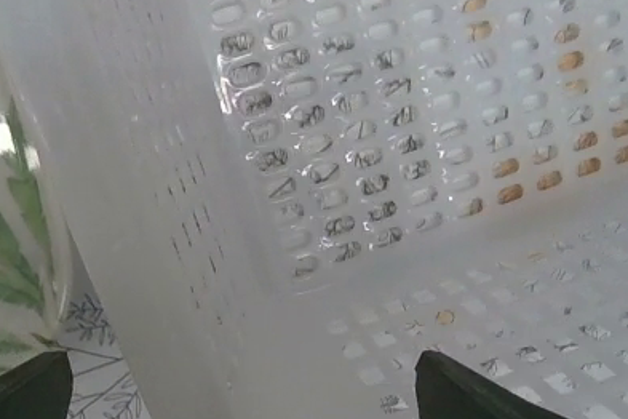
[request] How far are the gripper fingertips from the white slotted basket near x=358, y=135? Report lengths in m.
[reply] roughly 0.11 m
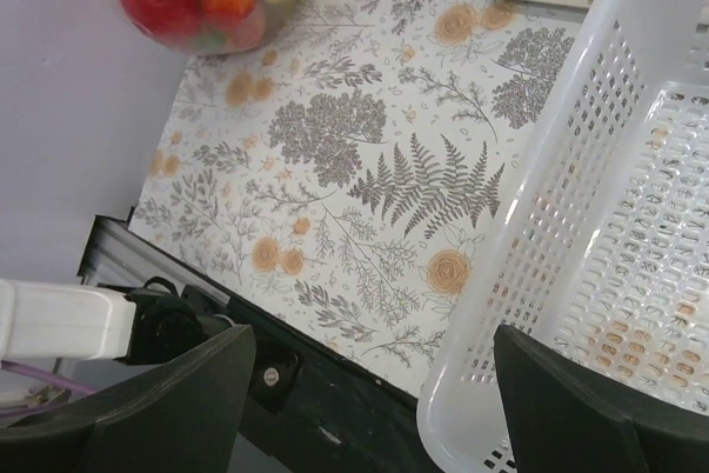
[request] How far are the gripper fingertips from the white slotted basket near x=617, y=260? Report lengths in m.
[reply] roughly 0.27 m
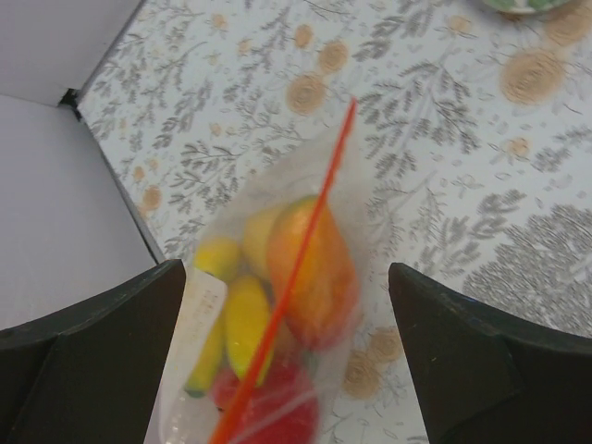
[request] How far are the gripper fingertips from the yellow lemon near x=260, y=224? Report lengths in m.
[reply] roughly 0.14 m
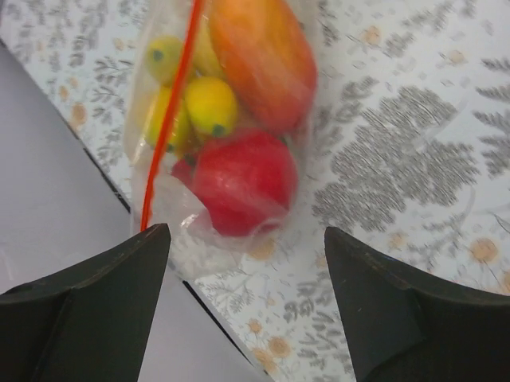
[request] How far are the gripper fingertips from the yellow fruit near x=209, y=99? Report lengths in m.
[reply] roughly 0.10 m
